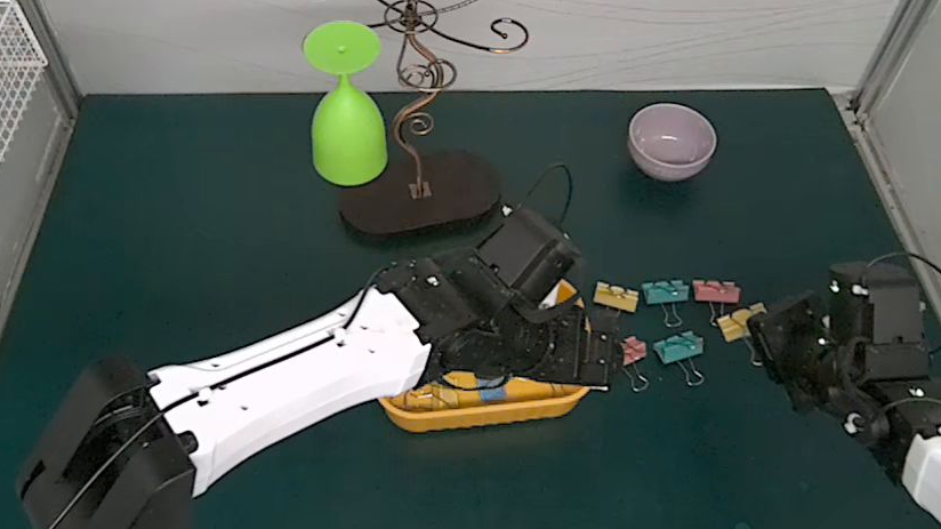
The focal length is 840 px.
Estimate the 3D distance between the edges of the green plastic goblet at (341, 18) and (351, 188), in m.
0.19
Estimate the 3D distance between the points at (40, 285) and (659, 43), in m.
0.90
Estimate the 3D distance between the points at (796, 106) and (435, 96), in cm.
59.4
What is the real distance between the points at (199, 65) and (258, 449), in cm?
80.6
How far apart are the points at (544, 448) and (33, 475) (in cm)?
57.0
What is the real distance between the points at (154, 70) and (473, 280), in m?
0.77
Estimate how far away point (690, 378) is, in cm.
95.7
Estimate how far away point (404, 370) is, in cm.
56.1
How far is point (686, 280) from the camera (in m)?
1.04
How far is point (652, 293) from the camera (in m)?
1.02
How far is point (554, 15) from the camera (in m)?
1.16
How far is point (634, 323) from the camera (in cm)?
101.0
